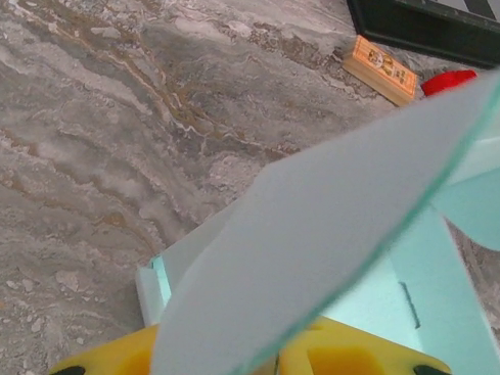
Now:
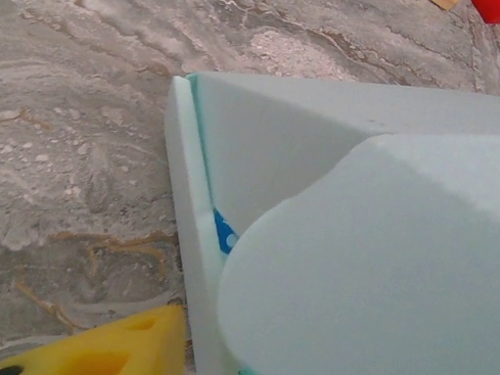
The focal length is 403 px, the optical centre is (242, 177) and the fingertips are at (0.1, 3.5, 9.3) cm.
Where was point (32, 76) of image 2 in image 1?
out of view
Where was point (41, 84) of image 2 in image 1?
out of view
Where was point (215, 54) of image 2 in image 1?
[173, 192]
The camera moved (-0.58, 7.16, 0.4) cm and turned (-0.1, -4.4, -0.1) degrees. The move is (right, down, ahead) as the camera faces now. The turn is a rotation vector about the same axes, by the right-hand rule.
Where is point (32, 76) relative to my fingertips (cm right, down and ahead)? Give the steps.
Same point in image 1: out of view, so can't triangulate
Depth ≈ 17.0 cm
Right of the camera = (x - centre x) × depth / focal length = (32 - 242) × 17.0 / 403 = -8.9 cm
Down from the camera = (y - centre y) × depth / focal length = (76 - 177) × 17.0 / 403 = -4.3 cm
Offset = (right, down, depth) - fingertips = (-8.9, -4.3, 17.0) - (0.1, 3.5, 9.3) = (-9.0, -7.8, 7.7) cm
Would the fingertips close on that exact spot? no
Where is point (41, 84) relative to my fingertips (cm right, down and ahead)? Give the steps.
Same point in image 1: out of view, so can't triangulate
Depth ≈ 17.0 cm
Right of the camera = (x - centre x) × depth / focal length = (41 - 242) × 17.0 / 403 = -8.5 cm
Down from the camera = (y - centre y) × depth / focal length = (84 - 177) × 17.0 / 403 = -3.9 cm
Offset = (right, down, depth) - fingertips = (-8.5, -3.9, 17.0) - (0.1, 3.5, 9.3) = (-8.6, -7.4, 7.7) cm
Would the fingertips close on that exact spot? no
